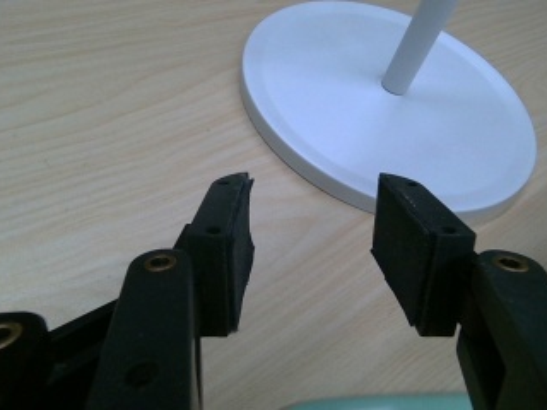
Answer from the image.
1. Straight-line distance, point (x=310, y=216) to point (x=41, y=311)? [metres] Just the number.
0.124
2. Find the distance between point (x=89, y=267) and the camera. [metres] Just the number.
0.160
3. From where the camera stands, is point (x=402, y=110) or point (x=41, y=311) closer?
point (x=41, y=311)
4. i need the depth for point (x=310, y=216)
[metres] Just the number.
0.194
5. How far from the camera would you say point (x=194, y=110) is? [metres] Just the number.
0.222
6. Report the depth value at point (x=221, y=123). [metres] Just the number.
0.219
7. At what distance from the camera does point (x=387, y=339) appear? [metres] Just the number.
0.164
